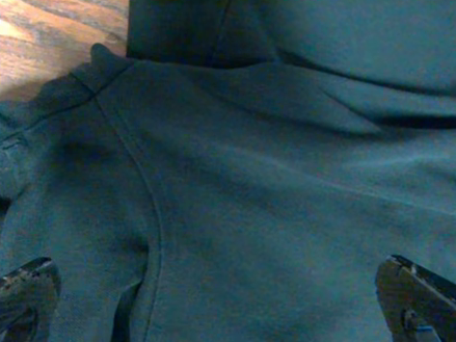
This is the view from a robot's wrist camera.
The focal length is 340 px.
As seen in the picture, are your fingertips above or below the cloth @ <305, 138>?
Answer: below
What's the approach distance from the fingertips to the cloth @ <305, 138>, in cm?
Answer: 11.5 cm
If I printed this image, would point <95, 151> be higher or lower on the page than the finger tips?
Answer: higher
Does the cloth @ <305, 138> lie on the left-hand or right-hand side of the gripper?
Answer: right
